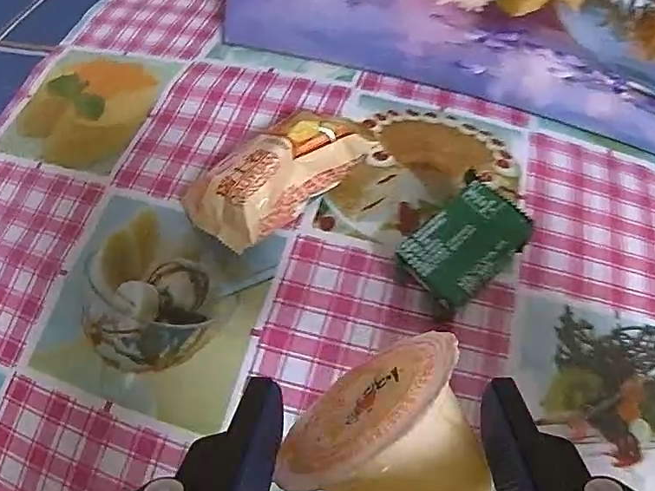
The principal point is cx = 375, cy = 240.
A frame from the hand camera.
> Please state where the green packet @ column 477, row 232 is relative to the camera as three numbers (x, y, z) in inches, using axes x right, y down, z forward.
(2.0, -0.5, 10.6)
